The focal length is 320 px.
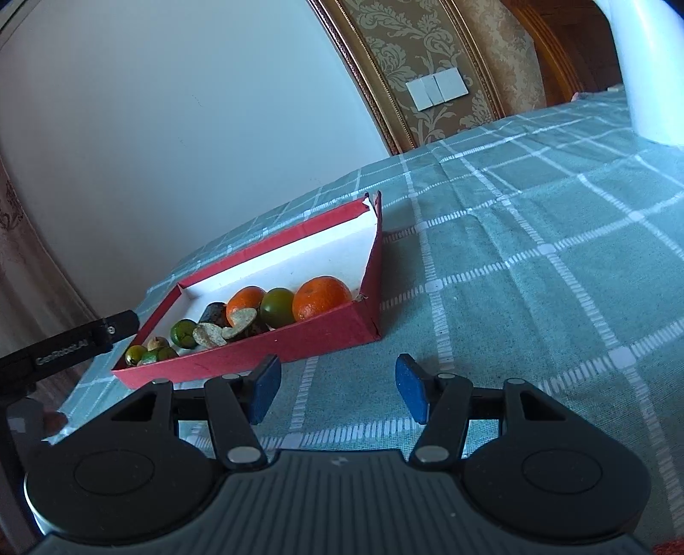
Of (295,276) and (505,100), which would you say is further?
(505,100)

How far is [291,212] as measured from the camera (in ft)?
2.05

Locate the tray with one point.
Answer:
(265, 348)

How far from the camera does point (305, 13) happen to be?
2.181ft

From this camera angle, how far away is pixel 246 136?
833 mm

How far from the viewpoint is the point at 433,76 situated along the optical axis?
0.73 meters

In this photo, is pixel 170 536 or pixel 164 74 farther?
pixel 164 74

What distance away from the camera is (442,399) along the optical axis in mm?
79

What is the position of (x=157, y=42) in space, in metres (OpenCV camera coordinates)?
(-0.563, -0.756, 0.657)

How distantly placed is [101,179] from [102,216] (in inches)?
5.15

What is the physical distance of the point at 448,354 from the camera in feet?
0.55

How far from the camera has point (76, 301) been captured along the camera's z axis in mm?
934

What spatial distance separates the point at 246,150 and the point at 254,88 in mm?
190

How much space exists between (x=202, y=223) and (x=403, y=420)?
952 mm

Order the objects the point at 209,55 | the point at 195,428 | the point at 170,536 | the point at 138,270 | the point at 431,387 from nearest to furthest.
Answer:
1. the point at 170,536
2. the point at 431,387
3. the point at 195,428
4. the point at 209,55
5. the point at 138,270

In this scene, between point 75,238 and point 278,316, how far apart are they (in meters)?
1.14

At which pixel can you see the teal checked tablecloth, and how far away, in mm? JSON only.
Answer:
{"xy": [534, 265], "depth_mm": 186}

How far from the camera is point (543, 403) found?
0.225 feet

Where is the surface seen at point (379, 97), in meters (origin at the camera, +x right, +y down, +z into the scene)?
(0.110, -0.503, 0.748)
